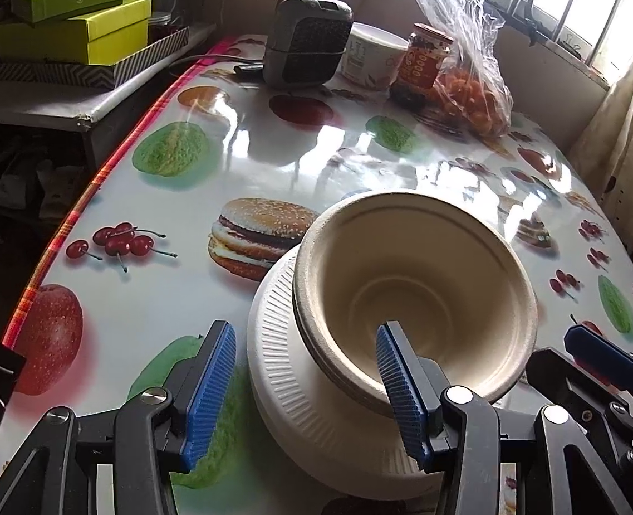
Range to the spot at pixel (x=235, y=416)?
17.4 cm
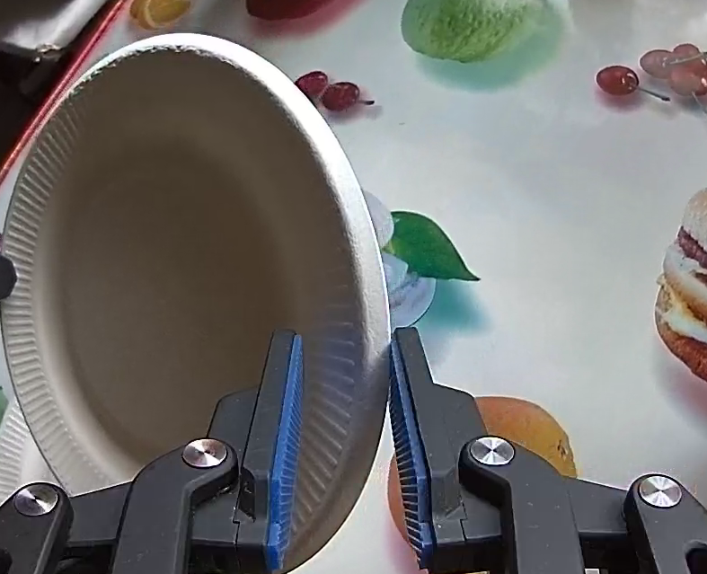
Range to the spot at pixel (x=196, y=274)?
16.6 cm
